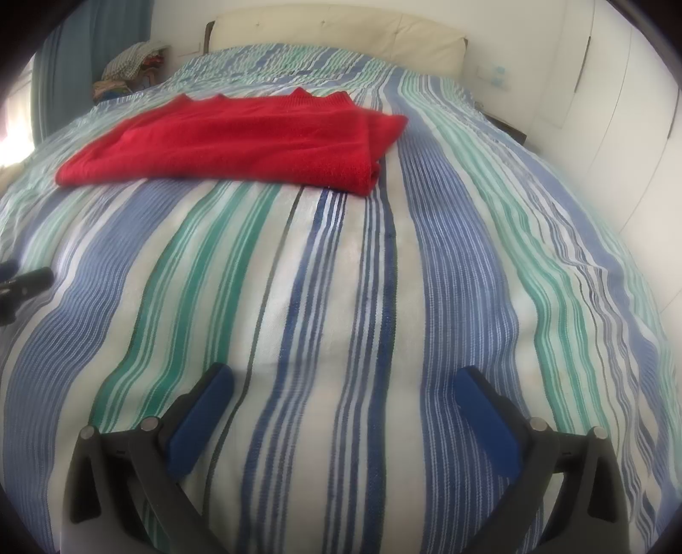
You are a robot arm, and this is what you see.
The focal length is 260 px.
1. Estimate how far the surface at (500, 112) lies from the surface at (405, 330) in the physical scene. Report lengths in centimeters.
190.7
2. Of the surface at (500, 112) and the surface at (505, 370), which has the smaller depth?
surface at (505, 370)
3. Distance of the surface at (469, 101) relative to the surface at (408, 491) in centimeters?
141.1
